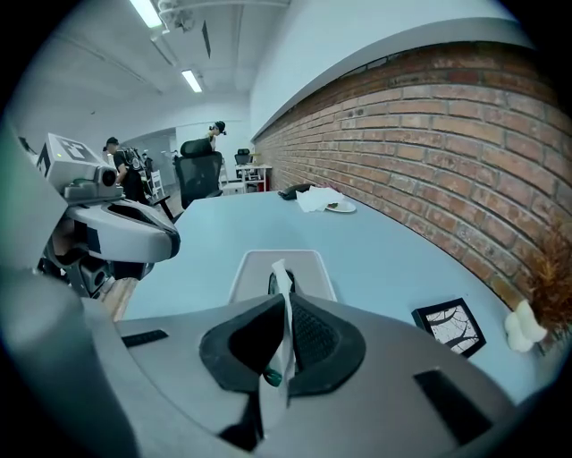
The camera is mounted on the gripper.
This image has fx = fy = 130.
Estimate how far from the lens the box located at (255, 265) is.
0.187 m
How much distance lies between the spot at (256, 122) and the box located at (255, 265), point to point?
3.134 m
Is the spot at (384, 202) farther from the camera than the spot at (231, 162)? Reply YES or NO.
NO
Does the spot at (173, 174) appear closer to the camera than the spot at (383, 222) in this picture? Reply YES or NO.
NO
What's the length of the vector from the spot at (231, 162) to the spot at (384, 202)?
4.415 m
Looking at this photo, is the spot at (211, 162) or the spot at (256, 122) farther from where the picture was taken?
The spot at (256, 122)
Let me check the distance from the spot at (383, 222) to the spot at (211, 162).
1.396 m
